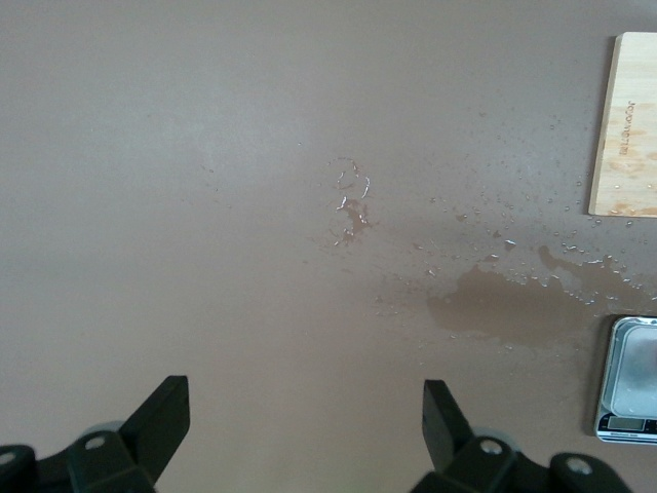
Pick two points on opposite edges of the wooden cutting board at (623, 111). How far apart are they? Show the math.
Real size ≈ 23.6 cm
Edge pixels: (623, 35), (623, 215)
Size in the image = 215 - 35 = 180 px
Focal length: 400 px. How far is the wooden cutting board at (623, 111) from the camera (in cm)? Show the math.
Depth = focal length × real size / size in the image = 400 × 23.6 / 180 = 52.4 cm
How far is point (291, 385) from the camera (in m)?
0.630
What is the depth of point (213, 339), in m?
0.620
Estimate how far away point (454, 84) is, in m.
0.543
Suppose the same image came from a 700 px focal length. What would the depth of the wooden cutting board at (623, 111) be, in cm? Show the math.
Depth = focal length × real size / size in the image = 700 × 23.6 / 180 = 91.8 cm
